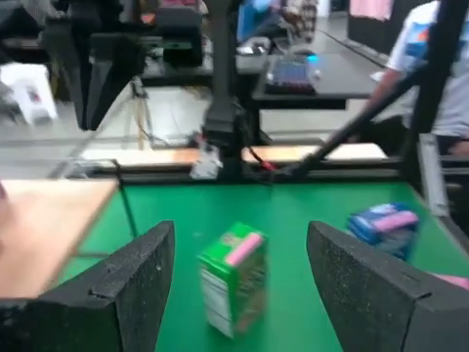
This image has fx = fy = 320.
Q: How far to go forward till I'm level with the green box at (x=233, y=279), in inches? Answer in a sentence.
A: Depth-wise, along the approach, the green box at (x=233, y=279) lies in front of the fingers by 6.9 inches.
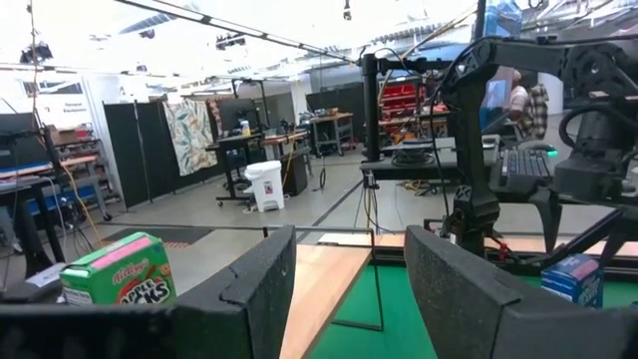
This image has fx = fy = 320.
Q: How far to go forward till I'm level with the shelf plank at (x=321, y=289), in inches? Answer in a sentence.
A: Depth-wise, along the approach, the shelf plank at (x=321, y=289) lies in front of the fingers by 9.6 inches.
